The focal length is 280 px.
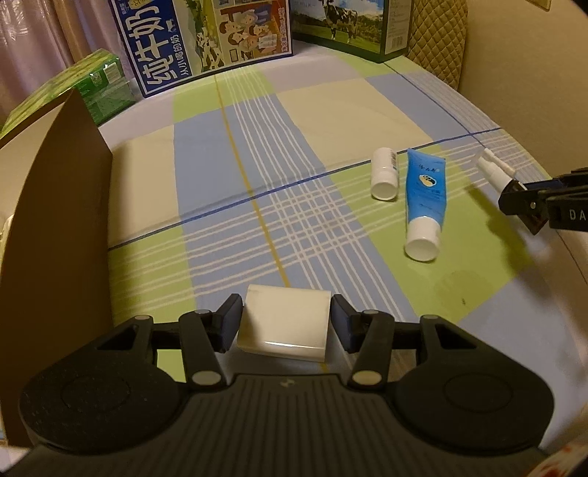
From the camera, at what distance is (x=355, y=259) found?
207 mm

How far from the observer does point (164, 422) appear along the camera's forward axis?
42 mm

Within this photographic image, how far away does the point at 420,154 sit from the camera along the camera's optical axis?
0.875 feet

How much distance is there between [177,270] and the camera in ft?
0.692

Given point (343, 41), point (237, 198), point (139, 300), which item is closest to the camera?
point (139, 300)

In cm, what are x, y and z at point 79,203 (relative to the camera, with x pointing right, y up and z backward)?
(-18.4, 2.6, -19.0)

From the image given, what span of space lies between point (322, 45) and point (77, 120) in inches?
18.21

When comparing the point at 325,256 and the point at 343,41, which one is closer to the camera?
the point at 325,256

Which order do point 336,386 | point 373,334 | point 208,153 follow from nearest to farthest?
point 336,386, point 373,334, point 208,153

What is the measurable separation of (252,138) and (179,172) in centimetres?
8.9

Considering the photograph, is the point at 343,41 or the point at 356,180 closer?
the point at 356,180

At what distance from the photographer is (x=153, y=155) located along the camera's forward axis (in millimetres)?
295

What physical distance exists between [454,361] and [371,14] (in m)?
0.492

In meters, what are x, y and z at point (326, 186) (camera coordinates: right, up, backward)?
(0.036, 0.043, -0.249)

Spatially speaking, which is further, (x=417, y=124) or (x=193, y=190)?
(x=417, y=124)

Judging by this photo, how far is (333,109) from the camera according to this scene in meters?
0.320

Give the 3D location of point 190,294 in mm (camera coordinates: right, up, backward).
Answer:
(-75, -47, -199)

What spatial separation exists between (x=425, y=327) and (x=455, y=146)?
0.934 feet

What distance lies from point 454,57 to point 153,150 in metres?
0.865

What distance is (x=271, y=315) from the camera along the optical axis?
14.5 centimetres

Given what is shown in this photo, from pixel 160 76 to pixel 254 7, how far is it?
0.635 ft

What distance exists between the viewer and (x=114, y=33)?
828mm

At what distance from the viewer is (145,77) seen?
14.09 inches
